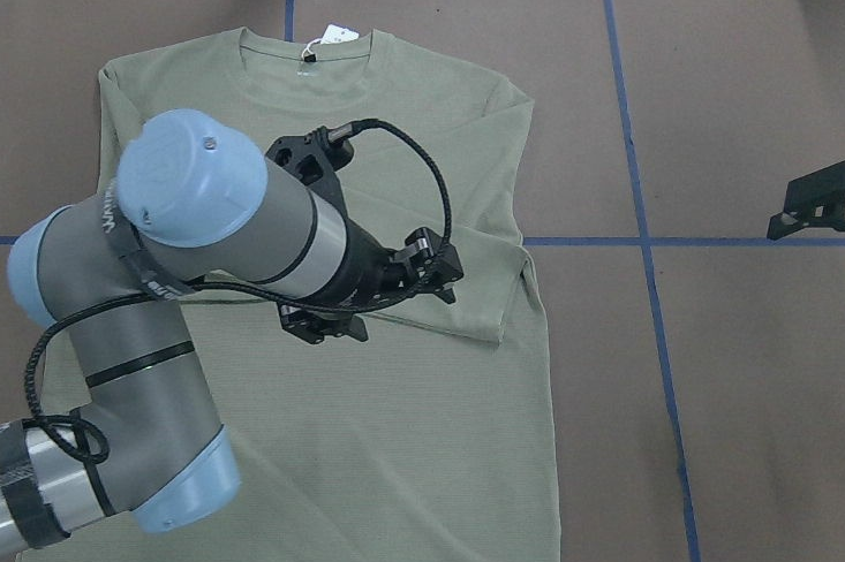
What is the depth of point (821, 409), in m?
0.835
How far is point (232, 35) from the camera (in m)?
0.993
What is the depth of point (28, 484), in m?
0.490
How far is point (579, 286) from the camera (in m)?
0.886
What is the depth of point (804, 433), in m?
0.827
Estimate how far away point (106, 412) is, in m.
0.512
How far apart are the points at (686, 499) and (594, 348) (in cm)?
17.5
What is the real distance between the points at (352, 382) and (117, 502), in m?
0.376
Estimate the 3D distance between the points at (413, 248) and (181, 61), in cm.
51.6
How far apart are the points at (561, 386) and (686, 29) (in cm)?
51.5
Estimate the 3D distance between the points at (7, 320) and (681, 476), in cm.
71.6
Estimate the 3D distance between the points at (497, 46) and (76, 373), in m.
0.638
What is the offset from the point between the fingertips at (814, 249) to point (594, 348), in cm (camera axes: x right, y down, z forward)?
-14.0, 8.9, 15.0
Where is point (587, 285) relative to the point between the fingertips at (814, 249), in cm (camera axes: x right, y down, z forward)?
-13.8, 2.0, 17.8
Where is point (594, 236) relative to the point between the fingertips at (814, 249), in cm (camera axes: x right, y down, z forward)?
-12.4, -3.6, 19.6
